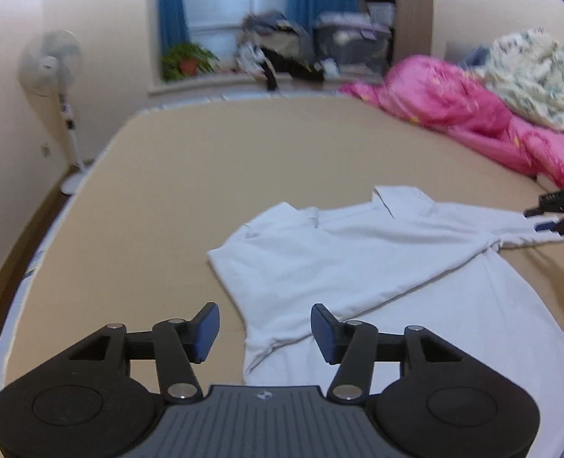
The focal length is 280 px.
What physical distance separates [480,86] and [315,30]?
70.40 inches

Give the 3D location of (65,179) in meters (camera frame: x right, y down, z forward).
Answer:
(-1.561, -0.387, 1.595)

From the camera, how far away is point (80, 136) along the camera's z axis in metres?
1.66

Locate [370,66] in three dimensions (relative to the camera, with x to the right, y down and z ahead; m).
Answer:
(0.790, -1.432, 2.116)

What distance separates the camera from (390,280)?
1.152ft

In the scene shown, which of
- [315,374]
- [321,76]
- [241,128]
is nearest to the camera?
[315,374]

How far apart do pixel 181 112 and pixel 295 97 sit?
24.53 inches

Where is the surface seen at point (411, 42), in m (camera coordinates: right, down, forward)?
(1.166, -1.664, 1.921)

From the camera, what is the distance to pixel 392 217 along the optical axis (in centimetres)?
46.6

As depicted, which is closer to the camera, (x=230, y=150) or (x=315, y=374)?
(x=315, y=374)

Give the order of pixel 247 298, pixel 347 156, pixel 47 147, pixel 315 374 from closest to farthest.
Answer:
pixel 315 374 < pixel 247 298 < pixel 347 156 < pixel 47 147

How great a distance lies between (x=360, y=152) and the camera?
0.78 metres

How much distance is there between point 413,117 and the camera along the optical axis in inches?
46.31

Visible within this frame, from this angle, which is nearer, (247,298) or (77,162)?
(247,298)

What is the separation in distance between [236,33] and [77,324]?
2743 millimetres

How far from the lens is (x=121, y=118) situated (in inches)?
69.15

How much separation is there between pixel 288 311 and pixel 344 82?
7.242ft

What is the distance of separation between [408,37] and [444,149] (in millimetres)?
1774

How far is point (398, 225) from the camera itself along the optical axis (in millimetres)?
441

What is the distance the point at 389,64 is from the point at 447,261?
245.8 cm

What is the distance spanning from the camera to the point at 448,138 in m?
1.06

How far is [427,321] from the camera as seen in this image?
30.7 cm

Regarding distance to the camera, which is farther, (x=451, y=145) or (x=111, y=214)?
(x=451, y=145)
